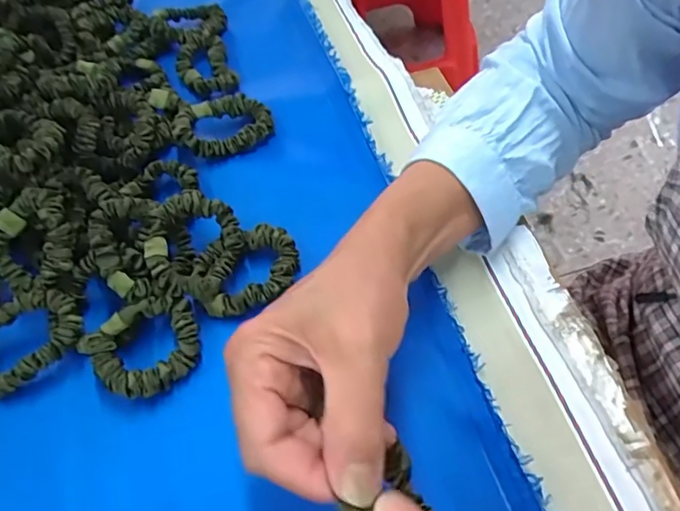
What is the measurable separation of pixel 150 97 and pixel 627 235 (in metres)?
1.08

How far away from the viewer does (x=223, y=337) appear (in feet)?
1.20

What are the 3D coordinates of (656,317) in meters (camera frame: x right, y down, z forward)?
(0.212, 0.042, 0.374)

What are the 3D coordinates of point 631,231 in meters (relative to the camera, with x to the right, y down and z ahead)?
(0.625, -0.051, 1.197)

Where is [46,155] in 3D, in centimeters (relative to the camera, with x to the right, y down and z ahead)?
(-19.2, -6.5, 36.5)

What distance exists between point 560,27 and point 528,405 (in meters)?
0.22

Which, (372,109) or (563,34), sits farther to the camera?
(372,109)

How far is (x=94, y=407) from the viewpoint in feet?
1.15

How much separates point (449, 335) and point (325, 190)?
0.463 ft

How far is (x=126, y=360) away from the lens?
1.181 ft

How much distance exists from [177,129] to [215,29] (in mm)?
157

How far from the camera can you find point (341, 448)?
21.5 cm

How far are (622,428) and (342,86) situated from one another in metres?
0.32

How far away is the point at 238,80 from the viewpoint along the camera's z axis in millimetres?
476

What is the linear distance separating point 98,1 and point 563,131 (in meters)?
0.44

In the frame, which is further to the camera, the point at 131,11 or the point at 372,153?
the point at 131,11

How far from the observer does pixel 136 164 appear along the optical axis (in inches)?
16.28

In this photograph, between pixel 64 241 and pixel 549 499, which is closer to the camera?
pixel 549 499

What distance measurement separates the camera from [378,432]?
8.59 inches

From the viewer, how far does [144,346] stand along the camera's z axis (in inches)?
14.31

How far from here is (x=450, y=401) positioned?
32.4cm

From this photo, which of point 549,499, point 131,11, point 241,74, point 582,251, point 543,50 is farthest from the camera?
point 582,251

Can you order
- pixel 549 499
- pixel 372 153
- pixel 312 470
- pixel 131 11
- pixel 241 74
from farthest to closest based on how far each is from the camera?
pixel 131 11, pixel 241 74, pixel 372 153, pixel 549 499, pixel 312 470
